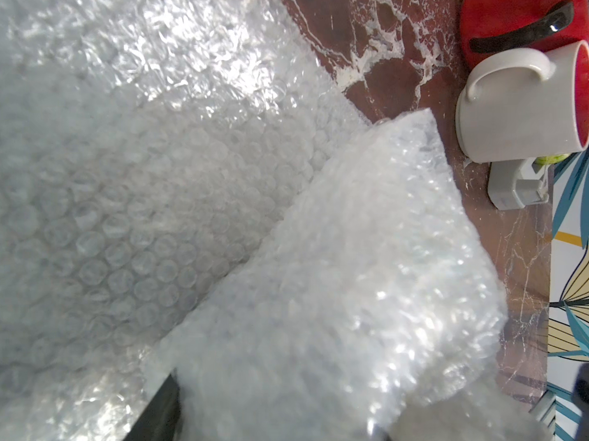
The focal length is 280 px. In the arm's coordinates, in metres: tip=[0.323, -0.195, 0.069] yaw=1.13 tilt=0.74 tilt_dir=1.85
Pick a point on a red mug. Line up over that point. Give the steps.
Red mug: pixel (541, 12)
Spot straight below the gripper: (196, 329)
Gap right in the picture ≈ 0.268 m
Gap up in the picture ≈ 0.207 m
Picture right, in the arm's axes = (cos(yaw), sin(yaw)) = (cos(1.13), sin(1.13)) = (0.427, 0.904)
Picture up, in the arm's axes = (-sin(yaw), cos(yaw)) = (-0.904, 0.427)
Move = gap right × picture right + gap up × picture up = 0.268 × (0.427, 0.904) + 0.207 × (-0.904, 0.427) = (-0.073, 0.331) m
Goal = tip + move = (0.323, -0.195) + (-0.073, 0.331) = (0.250, 0.136) m
Distance to move = √((-0.073)² + 0.331²) = 0.339 m
Lined up before moving (within 0.02 m)? 0.339 ≥ 0.02, so no
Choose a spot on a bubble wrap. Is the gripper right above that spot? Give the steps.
Bubble wrap: pixel (103, 125)
Spot straight below the gripper: (196, 329)
Gap right in the picture ≈ -0.041 m
Gap up in the picture ≈ 0.086 m
Picture right, in the arm's axes = (cos(yaw), sin(yaw)) = (cos(1.13), sin(1.13)) = (0.427, 0.904)
Picture up, in the arm's axes = (-sin(yaw), cos(yaw)) = (-0.904, 0.427)
Move = gap right × picture right + gap up × picture up = -0.041 × (0.427, 0.904) + 0.086 × (-0.904, 0.427) = (-0.095, 0.000) m
Goal = tip + move = (0.323, -0.195) + (-0.095, 0.000) = (0.228, -0.195) m
Distance to move = √((-0.095)² + 0.000²) = 0.095 m
Lined up (within 0.02 m)? 0.095 ≥ 0.02, so no
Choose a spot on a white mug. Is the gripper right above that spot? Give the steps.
White mug: pixel (525, 111)
Spot straight below the gripper: (196, 329)
Gap right in the picture ≈ 0.273 m
Gap up in the picture ≈ 0.136 m
Picture right, in the arm's axes = (cos(yaw), sin(yaw)) = (cos(1.13), sin(1.13)) = (0.427, 0.904)
Picture up, in the arm's axes = (-sin(yaw), cos(yaw)) = (-0.904, 0.427)
Move = gap right × picture right + gap up × picture up = 0.273 × (0.427, 0.904) + 0.136 × (-0.904, 0.427) = (-0.006, 0.305) m
Goal = tip + move = (0.323, -0.195) + (-0.006, 0.305) = (0.317, 0.110) m
Distance to move = √((-0.006)² + 0.305²) = 0.305 m
Lined up (within 0.02 m)? 0.305 ≥ 0.02, so no
